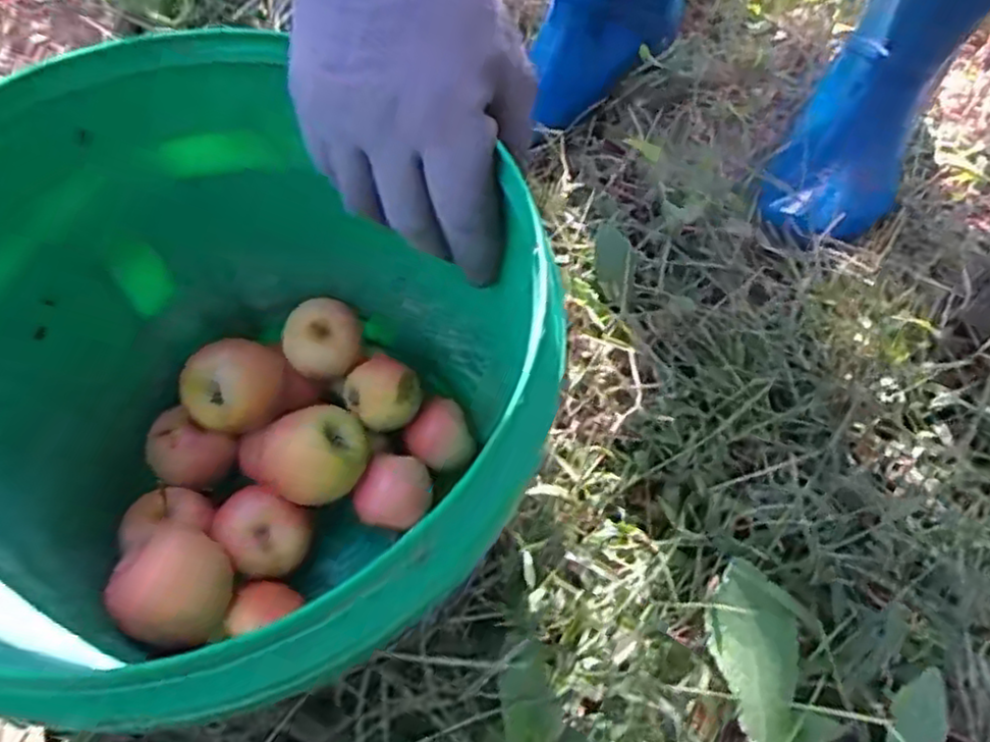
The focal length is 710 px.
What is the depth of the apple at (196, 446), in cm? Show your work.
Endpoints: (149, 428), (228, 474)
Real size ≈ 5.7 cm
Size in pixels = sqrt((228 - 149)^2 + (474 - 428)^2) = 91 px
Distance = focal length * real size / size in pixels = 710 * 5.7 / 91 = 44.5 cm
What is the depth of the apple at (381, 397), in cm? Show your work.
Endpoints: (356, 366), (411, 421)
Real size ≈ 4.9 cm
Size in pixels = sqrt((411 - 356)^2 + (421 - 366)^2) = 78 px
Distance = focal length * real size / size in pixels = 710 * 4.9 / 78 = 44.6 cm
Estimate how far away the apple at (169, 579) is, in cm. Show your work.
Endpoints: (105, 589), (233, 588)
Real size ≈ 6.8 cm
Size in pixels = sqrt((233 - 105)^2 + (589 - 588)^2) = 128 px
Distance = focal length * real size / size in pixels = 710 * 6.8 / 128 = 37.7 cm
